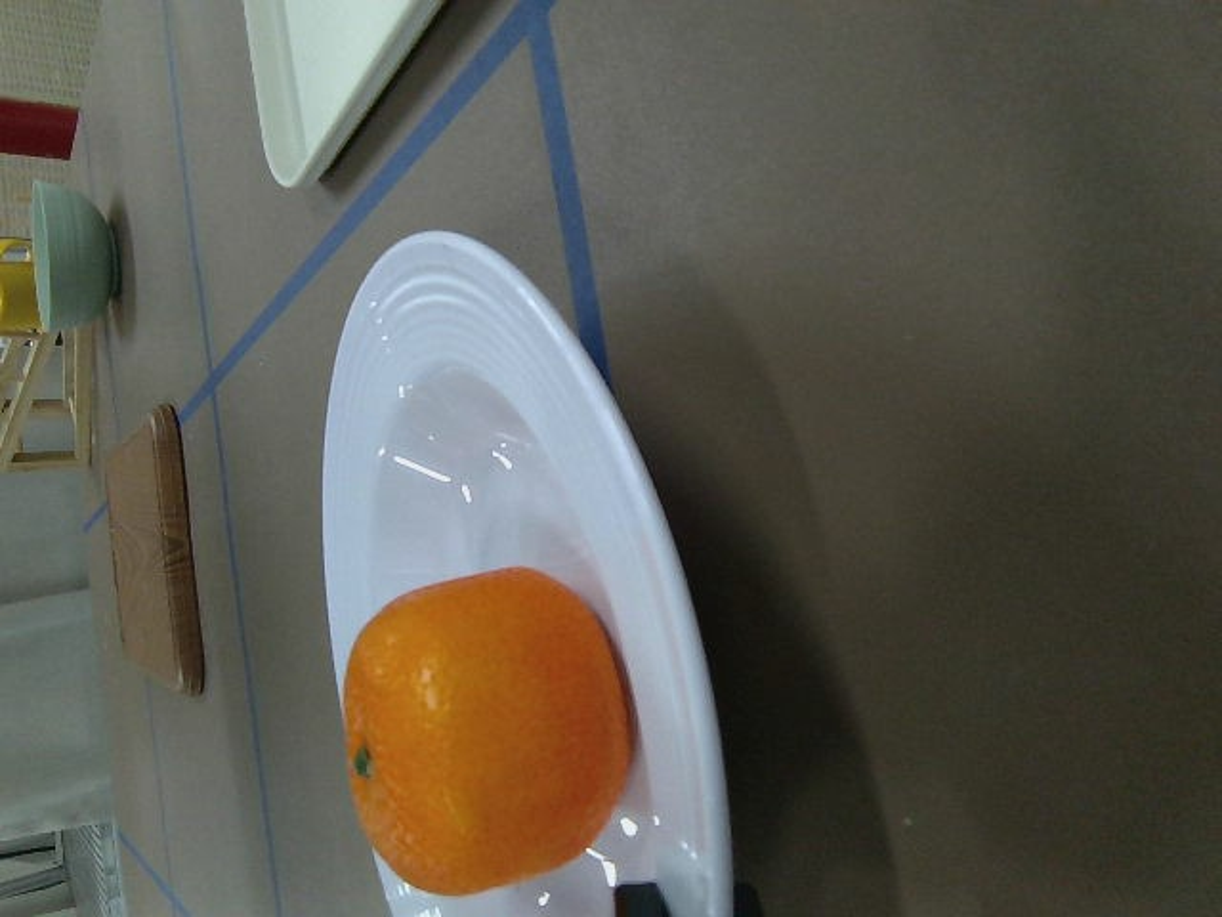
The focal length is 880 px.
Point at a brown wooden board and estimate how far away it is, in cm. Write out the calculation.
Pixel: (146, 476)
Edges: (140, 429), (165, 683)
Span in the image = √((165 - 140)² + (683 - 429)²) = 255 px
Physical span ≈ 19.9 cm
Depth = focal length × physical span / span in the image = 880 × 19.9 / 255 = 68.7 cm
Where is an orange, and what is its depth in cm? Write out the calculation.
Pixel: (485, 702)
Edges: (446, 583), (524, 877)
Span in the image = √((524 - 446)² + (877 - 583)²) = 304 px
Physical span ≈ 6.2 cm
Depth = focal length × physical span / span in the image = 880 × 6.2 / 304 = 17.9 cm
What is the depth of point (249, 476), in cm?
49.5
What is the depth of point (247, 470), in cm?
49.8
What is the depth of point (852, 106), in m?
0.15
